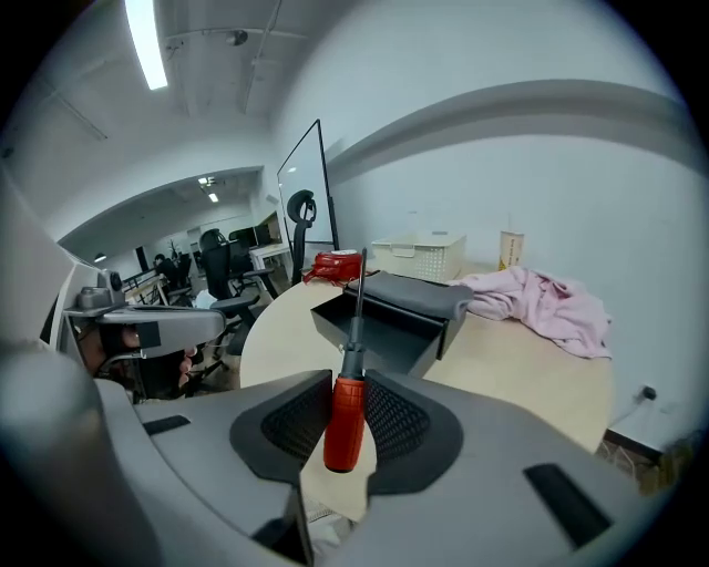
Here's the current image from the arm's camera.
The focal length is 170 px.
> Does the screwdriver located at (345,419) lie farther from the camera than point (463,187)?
No.
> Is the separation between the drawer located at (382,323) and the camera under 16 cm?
No.
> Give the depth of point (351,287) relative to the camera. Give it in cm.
38.6 cm.
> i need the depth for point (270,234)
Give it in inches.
138.9 in.
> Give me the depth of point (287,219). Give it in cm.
193.5 cm.
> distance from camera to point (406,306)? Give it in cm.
28.1 cm.
